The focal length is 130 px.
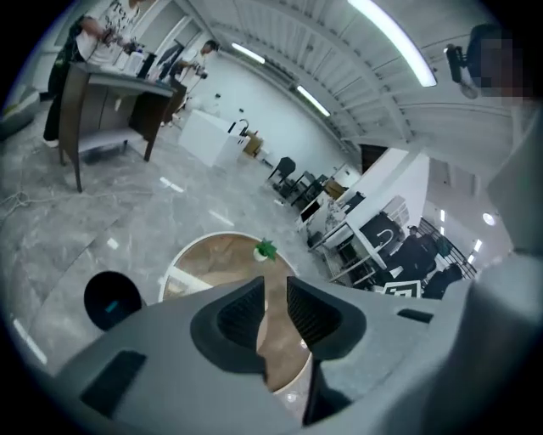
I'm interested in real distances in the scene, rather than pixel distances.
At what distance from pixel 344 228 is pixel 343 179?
363.1 centimetres

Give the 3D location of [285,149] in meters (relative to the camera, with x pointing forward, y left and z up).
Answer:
(4.269, -0.445, 2.350)

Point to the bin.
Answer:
(111, 300)

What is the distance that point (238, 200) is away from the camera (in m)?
1.596

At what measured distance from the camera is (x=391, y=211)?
8.013 feet

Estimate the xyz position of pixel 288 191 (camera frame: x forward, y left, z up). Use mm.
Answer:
(2967, -373, 548)

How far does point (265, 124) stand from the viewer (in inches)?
150.84

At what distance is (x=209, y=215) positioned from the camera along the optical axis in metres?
1.085

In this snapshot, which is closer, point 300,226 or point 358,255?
point 358,255

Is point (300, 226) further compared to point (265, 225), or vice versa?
point (300, 226)

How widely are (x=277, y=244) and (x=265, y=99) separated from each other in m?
4.568

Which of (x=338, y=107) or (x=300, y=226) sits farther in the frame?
(x=338, y=107)

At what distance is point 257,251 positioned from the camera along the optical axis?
1.639 ft

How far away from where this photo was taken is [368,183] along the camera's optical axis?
7.788 feet

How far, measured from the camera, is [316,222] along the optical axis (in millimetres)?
2029

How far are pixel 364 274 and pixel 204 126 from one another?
3.062 metres

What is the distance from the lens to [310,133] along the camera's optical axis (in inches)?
155.33

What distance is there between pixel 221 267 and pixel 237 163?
2.514 metres
